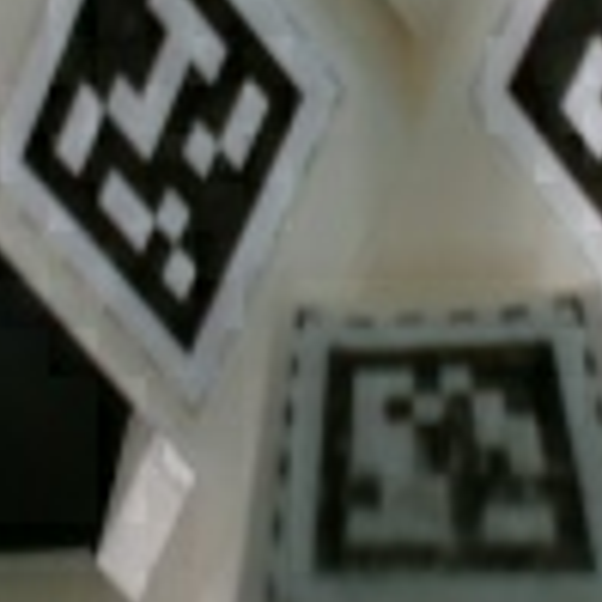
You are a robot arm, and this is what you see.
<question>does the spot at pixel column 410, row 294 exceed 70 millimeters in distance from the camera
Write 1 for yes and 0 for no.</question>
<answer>1</answer>
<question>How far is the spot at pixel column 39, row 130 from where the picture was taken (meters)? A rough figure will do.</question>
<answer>About 0.09 meters</answer>
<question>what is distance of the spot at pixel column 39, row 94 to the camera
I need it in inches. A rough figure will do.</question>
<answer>About 4 inches</answer>
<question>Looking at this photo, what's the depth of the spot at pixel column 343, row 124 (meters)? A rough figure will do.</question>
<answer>About 0.09 meters</answer>
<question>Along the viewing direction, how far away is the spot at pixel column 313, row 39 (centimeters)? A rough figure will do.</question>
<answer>About 9 centimeters</answer>
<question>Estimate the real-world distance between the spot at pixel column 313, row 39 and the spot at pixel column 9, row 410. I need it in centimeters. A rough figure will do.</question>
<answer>About 14 centimeters</answer>
